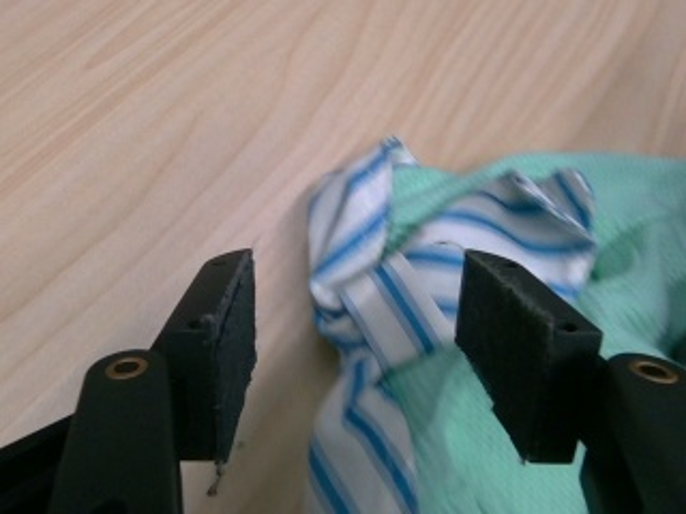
1. Note to self: check how much farther the spot at (384, 52) is from the camera than the bunched striped cloth near (378, 290). Round it. Tell me briefly.
My estimate is 3 inches.
2. The spot at (24, 341) is how far from the camera? Round it. Tell me briefly.
5 inches, roughly.
3. Does the spot at (674, 95) appear closer to the camera than the spot at (185, 103) in this picture? Reply YES or NO.
NO.
4. Tell me the distance between the camera and the spot at (13, 266). Round it. Tell me briefly.
Approximately 5 inches.
5. Tell me how far into the scene the spot at (254, 178) sits, measured from the camera. Round it. Tell me briefly.
6 inches, roughly.
6. The bunched striped cloth near (378, 290) from the spot at (168, 116), distance? Round it. Tell me briefly.
Around 4 inches, point to point.
7. distance camera the spot at (168, 116)
Round it. Tell me briefly.
Looks like 7 inches.
